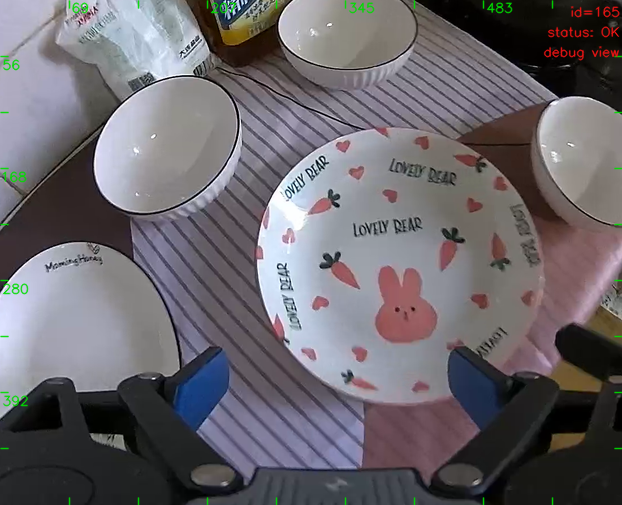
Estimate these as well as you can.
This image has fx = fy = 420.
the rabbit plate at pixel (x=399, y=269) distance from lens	294 millimetres
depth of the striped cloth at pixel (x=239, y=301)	299 millimetres
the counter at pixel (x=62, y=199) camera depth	339 millimetres
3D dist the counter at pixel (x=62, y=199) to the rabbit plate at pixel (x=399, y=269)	299 millimetres
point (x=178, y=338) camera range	267 millimetres
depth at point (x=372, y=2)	332 millimetres
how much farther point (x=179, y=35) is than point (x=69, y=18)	66 millimetres
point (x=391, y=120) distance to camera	342 millimetres
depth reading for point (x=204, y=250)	314 millimetres
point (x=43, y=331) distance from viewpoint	279 millimetres
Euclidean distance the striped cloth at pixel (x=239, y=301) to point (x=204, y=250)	49 millimetres
